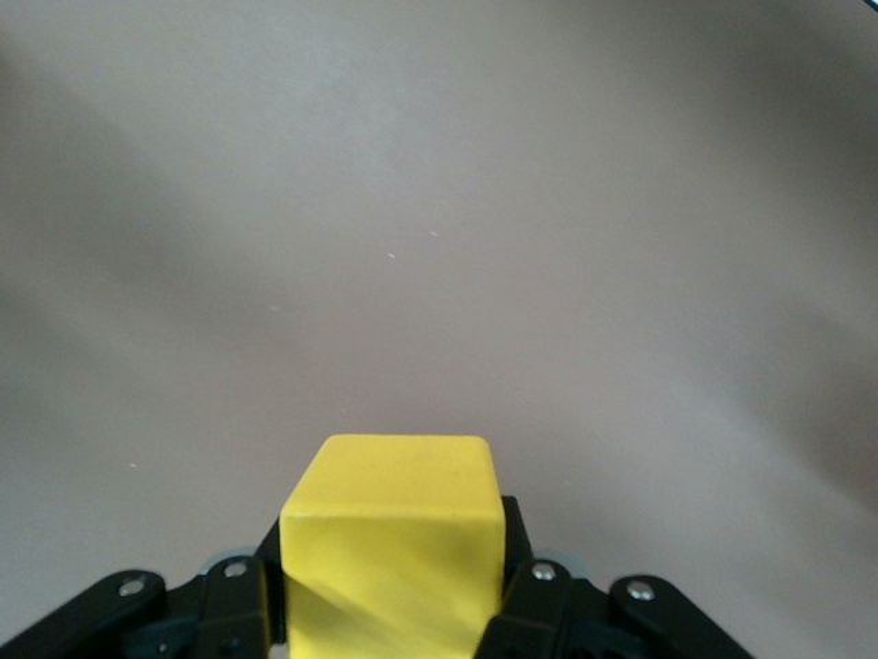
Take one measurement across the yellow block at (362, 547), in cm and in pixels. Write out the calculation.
True span ≈ 4.8 cm
Edges: (281, 547), (502, 547)
Span in the image = 502 - 281 = 221 px
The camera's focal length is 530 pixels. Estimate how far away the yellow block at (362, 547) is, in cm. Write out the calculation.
Distance from the camera = focal length · true span / span in the image = 530 · 4.8 / 221 = 11.5 cm
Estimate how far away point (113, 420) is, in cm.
41.0
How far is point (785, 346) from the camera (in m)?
0.380
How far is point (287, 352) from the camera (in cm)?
39.8
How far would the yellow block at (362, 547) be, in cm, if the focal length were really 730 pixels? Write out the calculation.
Distance from the camera = focal length · true span / span in the image = 730 · 4.8 / 221 = 15.9 cm
